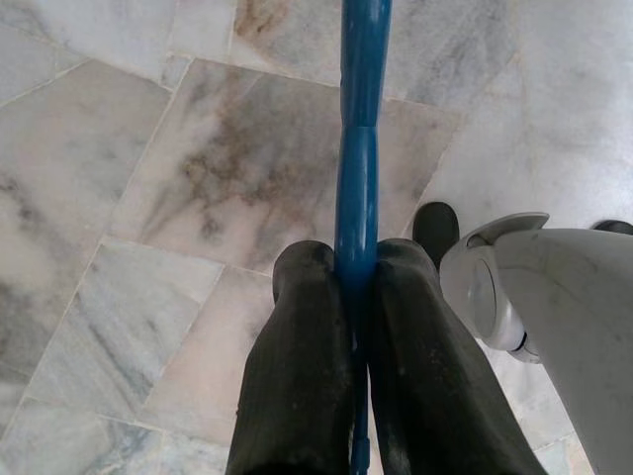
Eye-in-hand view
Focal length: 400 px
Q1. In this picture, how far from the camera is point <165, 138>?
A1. around 65.5 centimeters

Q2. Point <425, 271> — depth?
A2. around 8.1 centimeters

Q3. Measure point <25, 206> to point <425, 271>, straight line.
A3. around 80.7 centimeters

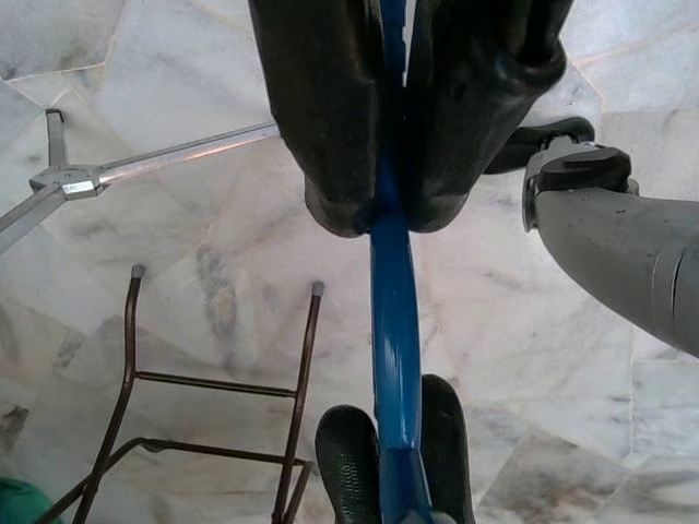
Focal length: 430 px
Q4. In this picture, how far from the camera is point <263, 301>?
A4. around 93.7 centimeters

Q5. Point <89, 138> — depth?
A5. around 80.9 centimeters

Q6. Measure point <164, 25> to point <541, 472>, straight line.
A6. around 131.4 centimeters

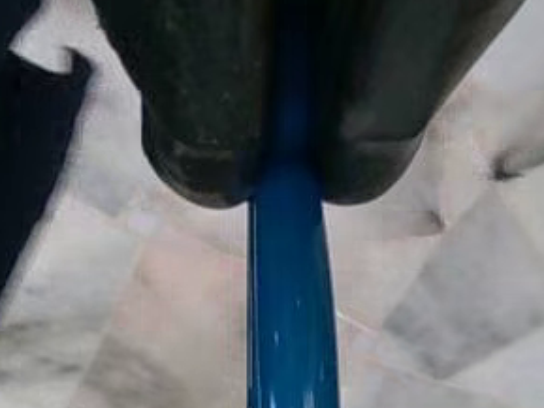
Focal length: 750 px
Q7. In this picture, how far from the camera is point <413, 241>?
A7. around 89.1 centimeters

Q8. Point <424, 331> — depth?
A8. around 95.9 centimeters

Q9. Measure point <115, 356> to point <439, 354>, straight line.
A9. around 41.8 centimeters

